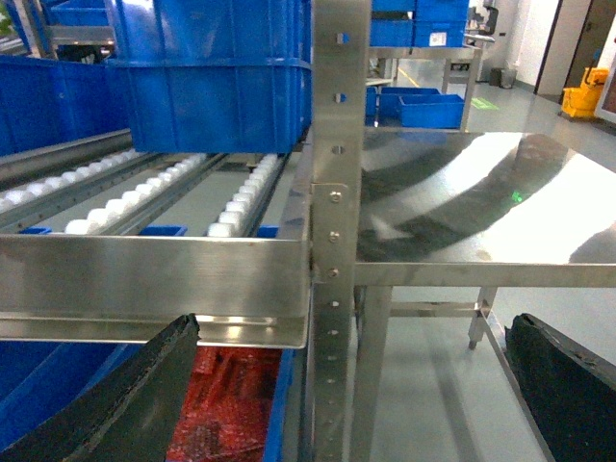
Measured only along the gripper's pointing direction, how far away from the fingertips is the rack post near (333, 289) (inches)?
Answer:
Roughly 11.7 in ahead of the tips.
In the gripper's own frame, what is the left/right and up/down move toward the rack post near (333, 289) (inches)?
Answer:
The gripper should go 0.4 in right and 8.5 in down.
